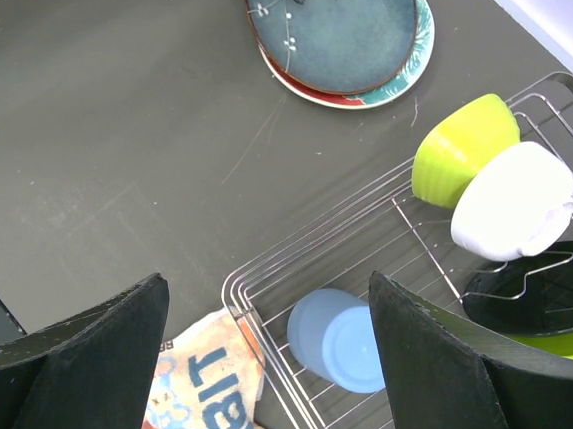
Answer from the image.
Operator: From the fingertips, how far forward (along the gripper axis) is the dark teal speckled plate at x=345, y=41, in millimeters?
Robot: 399 mm
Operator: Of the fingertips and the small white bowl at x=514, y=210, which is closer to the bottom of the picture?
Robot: the fingertips
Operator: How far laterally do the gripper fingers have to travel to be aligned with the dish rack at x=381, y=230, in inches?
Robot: 4.9 in to the right
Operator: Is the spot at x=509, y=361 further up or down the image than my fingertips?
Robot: down
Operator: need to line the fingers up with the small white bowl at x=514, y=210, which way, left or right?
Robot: right
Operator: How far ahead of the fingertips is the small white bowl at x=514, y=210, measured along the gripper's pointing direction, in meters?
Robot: 0.130 m
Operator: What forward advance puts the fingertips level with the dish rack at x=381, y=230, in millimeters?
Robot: 208 mm
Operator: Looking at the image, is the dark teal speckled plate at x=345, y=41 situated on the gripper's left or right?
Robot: right
